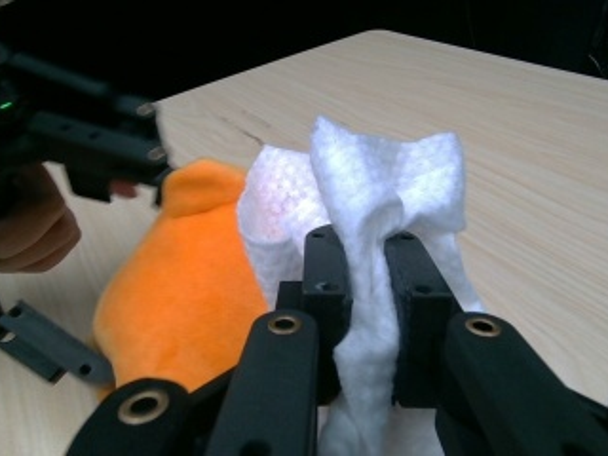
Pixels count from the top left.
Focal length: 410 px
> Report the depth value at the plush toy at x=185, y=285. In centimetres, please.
Looks like 14 centimetres.
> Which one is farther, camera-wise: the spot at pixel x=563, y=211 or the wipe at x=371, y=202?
Probably the spot at pixel x=563, y=211.
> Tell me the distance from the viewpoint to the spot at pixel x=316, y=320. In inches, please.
The spot at pixel x=316, y=320 sits about 3 inches away.
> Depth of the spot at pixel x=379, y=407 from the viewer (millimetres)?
That's 76 millimetres.
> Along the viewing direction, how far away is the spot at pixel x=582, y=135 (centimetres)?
The depth is 35 centimetres.
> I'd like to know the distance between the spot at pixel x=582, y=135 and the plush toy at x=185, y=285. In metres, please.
The distance is about 0.36 metres.
